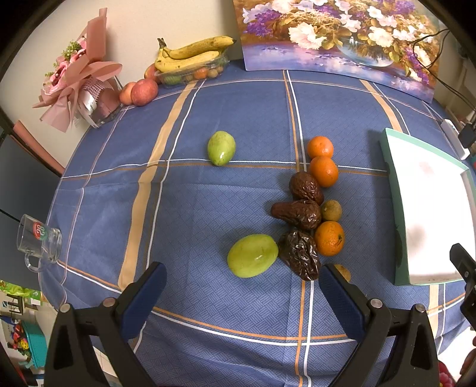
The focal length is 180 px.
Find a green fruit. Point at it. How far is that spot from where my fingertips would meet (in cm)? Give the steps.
Where the fingertips would meet: at (240, 256), depth: about 13.1 cm
Green fruit: at (252, 255), depth: about 15.9 cm
Ahead = object depth - fingertip depth = 15.9 - 13.1 = 2.8 cm
Right of the fingertips: about 1.0 cm
Down from the fingertips: about 0.7 cm
Total distance = sqrt(ahead^2 + right^2 + down^2) = sqrt(2.8^2 + 1.0^2 + 0.7^2) = 3.1 cm
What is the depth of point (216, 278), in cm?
18.7
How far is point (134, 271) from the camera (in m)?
0.202
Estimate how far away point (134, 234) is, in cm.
22.4
